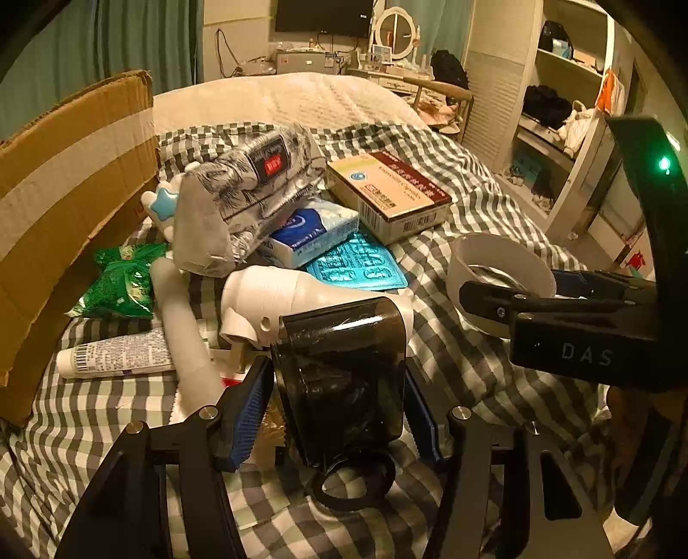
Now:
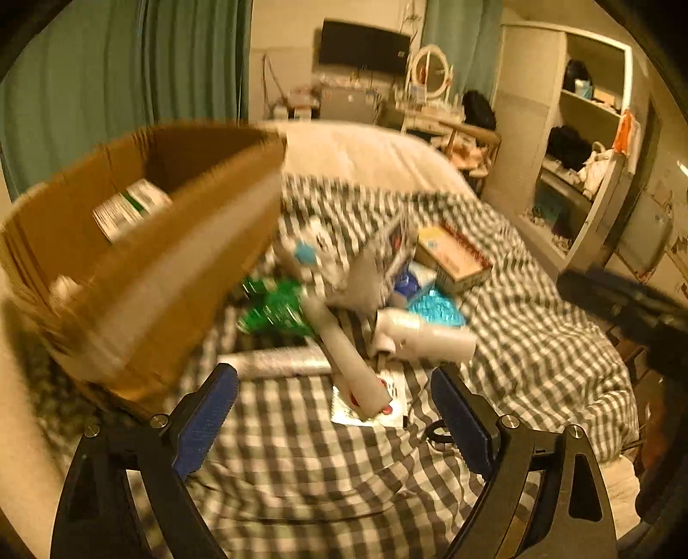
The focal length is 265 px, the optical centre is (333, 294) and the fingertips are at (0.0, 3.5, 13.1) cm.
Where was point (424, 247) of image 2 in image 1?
[345, 178]
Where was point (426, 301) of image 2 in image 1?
[342, 253]
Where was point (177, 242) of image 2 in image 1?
out of view
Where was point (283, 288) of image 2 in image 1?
[138, 255]
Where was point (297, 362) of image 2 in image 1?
[129, 356]
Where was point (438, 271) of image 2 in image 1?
[365, 210]
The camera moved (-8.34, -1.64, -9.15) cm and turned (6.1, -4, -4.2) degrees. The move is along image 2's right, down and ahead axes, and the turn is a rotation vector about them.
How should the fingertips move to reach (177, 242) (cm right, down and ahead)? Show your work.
Match in image 1: out of view, so can't triangulate
Depth by eye ≈ 13.4 cm
Right of the camera ≈ -9.1 cm
Down from the camera ≈ -3.0 cm
Offset = (right, down, depth) - fingertips = (-9.1, -3.0, 13.4) - (0.0, 3.5, 13.1) = (-9.1, -6.5, 0.3) cm
Between the fingers? no
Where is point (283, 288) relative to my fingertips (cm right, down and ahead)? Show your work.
Match in image 1: (138, 255)
Lens distortion: too large to triangulate
Depth by eye ≈ 26.1 cm
Right of the camera = (x - centre x) * depth / focal length = (283 - 333) * 26.1 / 265 = -4.9 cm
Down from the camera = (y - centre y) * depth / focal length = (288 - 294) * 26.1 / 265 = -0.6 cm
Offset = (right, down, depth) - fingertips = (-4.9, -0.6, 26.1) - (0.0, 3.5, 13.1) = (-4.9, -4.1, 13.0) cm
Between the fingers? no
